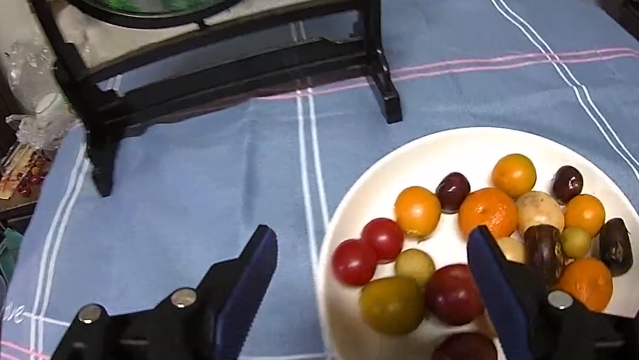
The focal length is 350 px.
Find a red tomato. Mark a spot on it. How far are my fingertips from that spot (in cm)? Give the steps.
Where the fingertips would meet: at (369, 229), depth ~ 13.1 cm
Red tomato: at (381, 234), depth ~ 22.9 cm
Forward = object depth - fingertip depth = 22.9 - 13.1 = 9.8 cm
Right of the fingertips ~ 0.8 cm
Down from the fingertips ~ 2.9 cm
Distance = sqrt(forward**2 + right**2 + down**2) = sqrt(9.8**2 + 0.8**2 + 2.9**2) = 10.3 cm
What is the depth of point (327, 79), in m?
0.407
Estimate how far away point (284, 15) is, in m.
0.318
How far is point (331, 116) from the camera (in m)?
0.365
